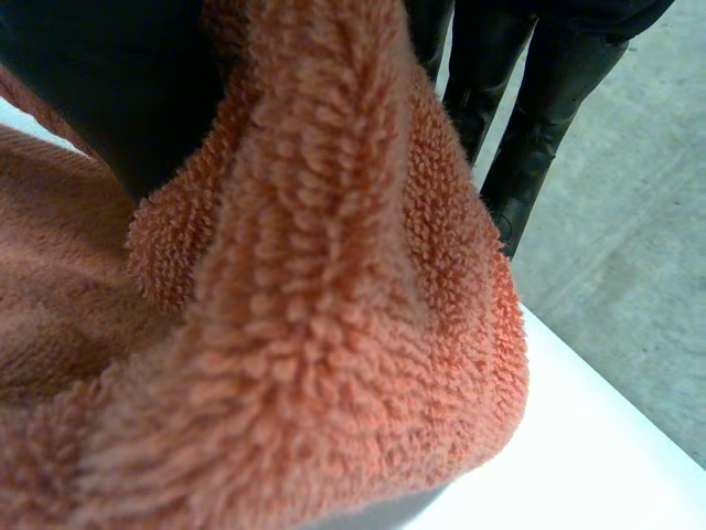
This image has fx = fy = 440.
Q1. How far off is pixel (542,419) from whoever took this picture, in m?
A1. 0.288m

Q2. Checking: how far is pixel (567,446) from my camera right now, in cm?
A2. 27.7cm

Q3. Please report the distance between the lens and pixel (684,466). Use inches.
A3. 16.5in

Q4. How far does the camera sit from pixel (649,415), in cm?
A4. 48.9cm

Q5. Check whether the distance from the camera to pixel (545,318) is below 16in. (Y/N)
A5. N

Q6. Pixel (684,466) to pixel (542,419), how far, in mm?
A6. 255mm

